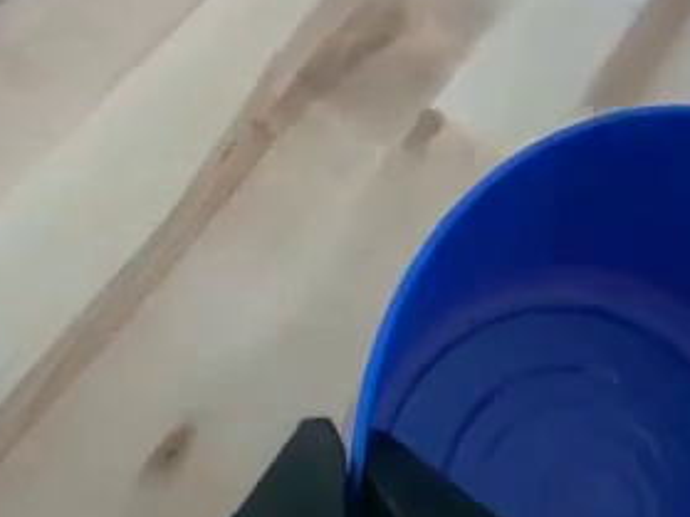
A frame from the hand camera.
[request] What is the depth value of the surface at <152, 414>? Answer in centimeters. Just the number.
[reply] 23.0
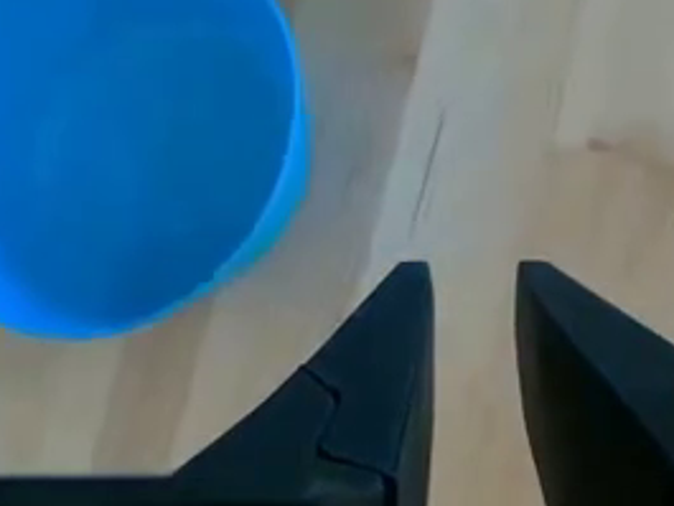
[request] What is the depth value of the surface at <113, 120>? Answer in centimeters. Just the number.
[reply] 27.4
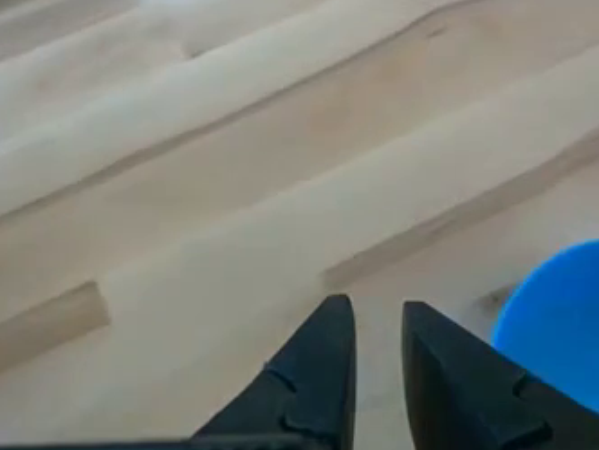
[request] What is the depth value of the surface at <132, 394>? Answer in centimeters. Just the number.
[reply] 26.1
